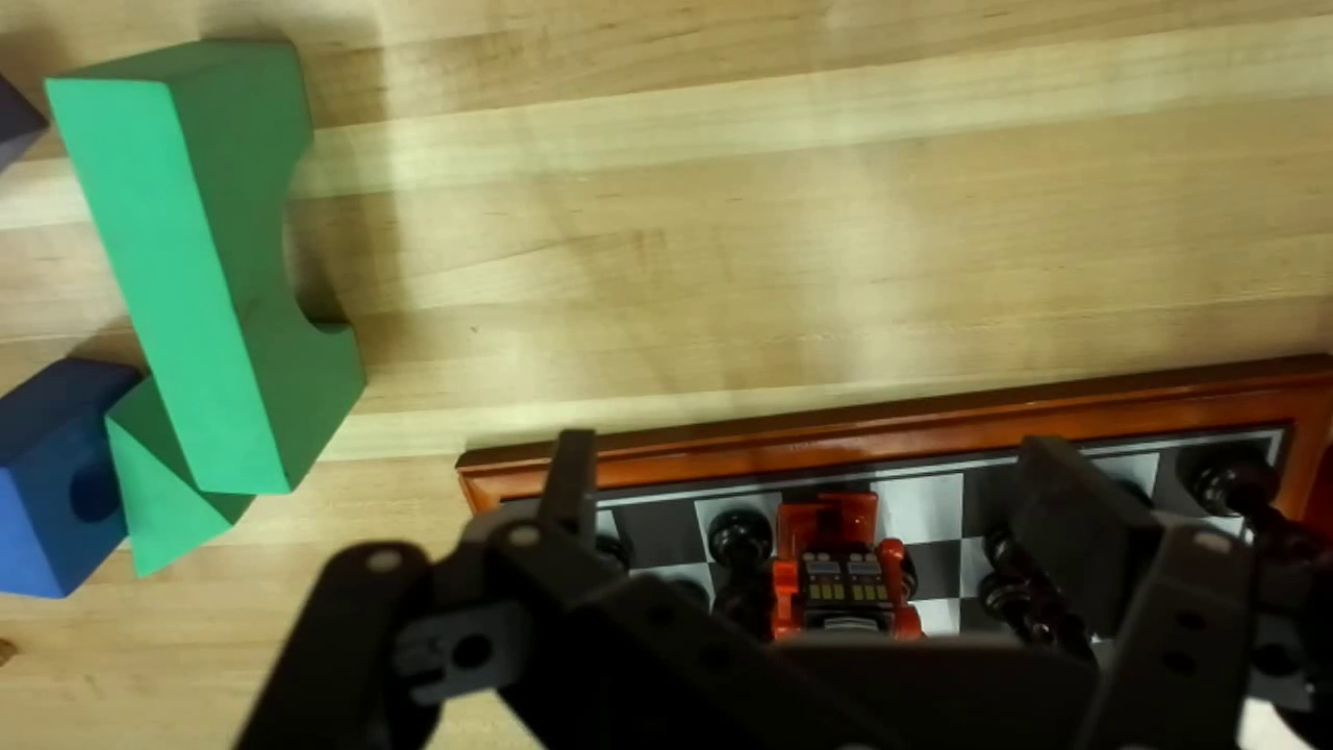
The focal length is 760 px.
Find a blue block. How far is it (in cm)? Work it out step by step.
Location: (51, 494)
Edges: (49, 598), (74, 358)
Apparent size = sqrt((74 - 49)**2 + (598 - 358)**2) = 241 px
Real size ~ 10.6 cm
Distance from the camera = focal length * real size / apparent size = 760 * 10.6 / 241 = 33.4 cm
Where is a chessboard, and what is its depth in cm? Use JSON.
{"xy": [886, 446], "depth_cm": 33.4}
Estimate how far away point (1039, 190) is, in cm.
28.6
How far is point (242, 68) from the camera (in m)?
0.246
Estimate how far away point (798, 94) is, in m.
0.273
